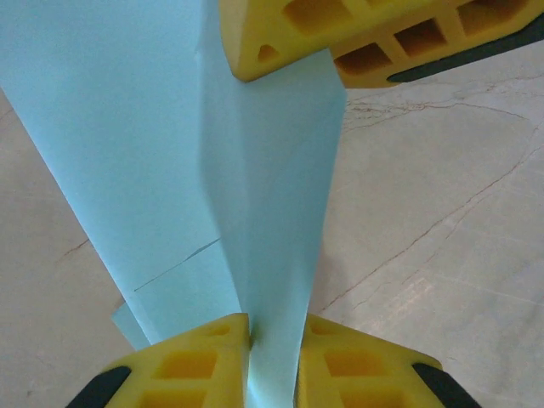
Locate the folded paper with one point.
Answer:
(255, 187)

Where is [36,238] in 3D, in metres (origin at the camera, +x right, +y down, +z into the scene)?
(-0.073, 0.011, 0.105)

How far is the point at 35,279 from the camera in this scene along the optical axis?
104mm

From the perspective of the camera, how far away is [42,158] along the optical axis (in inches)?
4.30

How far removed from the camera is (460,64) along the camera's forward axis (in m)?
0.069

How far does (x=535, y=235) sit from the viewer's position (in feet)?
0.417

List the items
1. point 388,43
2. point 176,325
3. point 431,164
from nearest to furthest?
point 388,43
point 176,325
point 431,164

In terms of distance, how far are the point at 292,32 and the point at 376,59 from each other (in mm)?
21

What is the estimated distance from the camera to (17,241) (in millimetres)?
105

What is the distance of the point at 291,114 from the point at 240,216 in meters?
0.040

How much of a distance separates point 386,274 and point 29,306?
0.384 ft

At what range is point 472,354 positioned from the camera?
117mm

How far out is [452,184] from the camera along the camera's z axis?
12.6 centimetres

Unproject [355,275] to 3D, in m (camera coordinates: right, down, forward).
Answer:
(0.031, 0.025, 0.116)

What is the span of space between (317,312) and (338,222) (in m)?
0.032

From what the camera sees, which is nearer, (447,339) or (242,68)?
(242,68)

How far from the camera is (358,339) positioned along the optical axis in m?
0.074

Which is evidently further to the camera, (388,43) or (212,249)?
(212,249)
